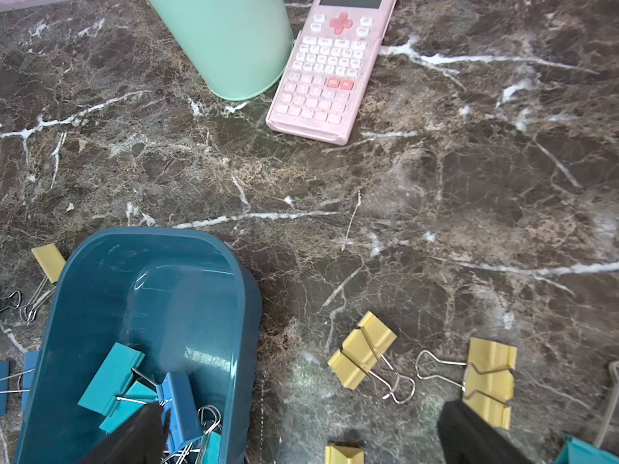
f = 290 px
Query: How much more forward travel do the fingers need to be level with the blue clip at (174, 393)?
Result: 9.3 centimeters
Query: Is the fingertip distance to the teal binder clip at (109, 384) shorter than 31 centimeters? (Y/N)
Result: Y
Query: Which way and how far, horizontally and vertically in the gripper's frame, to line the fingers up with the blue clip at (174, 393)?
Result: 9.8 centimeters to the left, 10.2 centimeters down
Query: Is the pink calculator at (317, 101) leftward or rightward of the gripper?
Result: Right
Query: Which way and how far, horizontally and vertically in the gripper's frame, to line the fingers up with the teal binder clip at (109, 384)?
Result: 16.0 centimeters to the left, 11.0 centimeters down
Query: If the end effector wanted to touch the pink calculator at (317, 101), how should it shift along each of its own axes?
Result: 1.4 centimeters to the right, 8.9 centimeters up, 22.8 centimeters forward
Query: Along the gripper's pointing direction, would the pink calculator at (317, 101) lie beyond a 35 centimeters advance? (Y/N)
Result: N
